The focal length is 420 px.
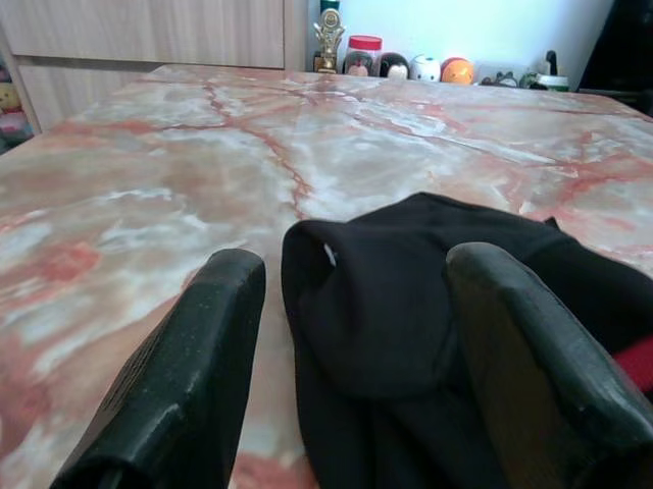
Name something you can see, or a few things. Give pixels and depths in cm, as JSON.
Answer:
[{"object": "black garment", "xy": [409, 295], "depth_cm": 17.0}]

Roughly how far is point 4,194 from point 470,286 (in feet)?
1.31

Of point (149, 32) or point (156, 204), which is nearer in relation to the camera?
point (156, 204)

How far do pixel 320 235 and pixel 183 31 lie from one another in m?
0.75

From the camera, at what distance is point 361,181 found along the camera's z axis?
15.62 inches

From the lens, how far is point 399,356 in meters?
0.16

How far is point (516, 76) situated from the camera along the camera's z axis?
1299mm

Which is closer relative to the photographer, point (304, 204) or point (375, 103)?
point (304, 204)

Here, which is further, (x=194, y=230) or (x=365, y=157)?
(x=365, y=157)

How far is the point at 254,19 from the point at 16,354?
731mm

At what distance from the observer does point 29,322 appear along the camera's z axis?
230 millimetres

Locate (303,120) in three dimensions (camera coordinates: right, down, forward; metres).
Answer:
(-0.035, -0.161, 0.541)

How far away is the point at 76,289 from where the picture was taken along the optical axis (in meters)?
0.25

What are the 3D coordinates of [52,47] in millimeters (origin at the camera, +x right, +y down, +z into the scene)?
(-538, -381, 799)

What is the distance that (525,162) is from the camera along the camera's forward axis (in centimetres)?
46.6

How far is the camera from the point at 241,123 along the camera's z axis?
1.708 feet

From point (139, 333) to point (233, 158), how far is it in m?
0.24

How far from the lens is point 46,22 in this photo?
2.547 ft
